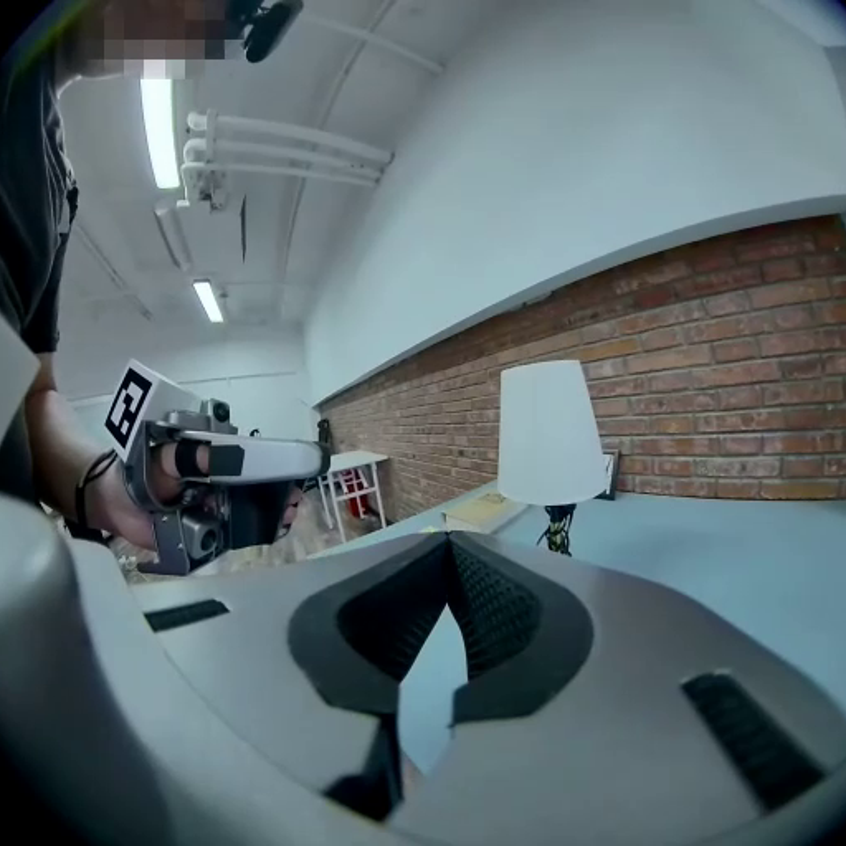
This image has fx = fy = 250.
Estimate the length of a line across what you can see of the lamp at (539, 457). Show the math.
Real size ≈ 13.3 cm
Endpoints: (499, 457), (600, 457)
Size in pixels = 600 - 499 = 101 px
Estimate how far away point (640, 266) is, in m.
0.55
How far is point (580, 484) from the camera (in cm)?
28.4
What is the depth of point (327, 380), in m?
2.93
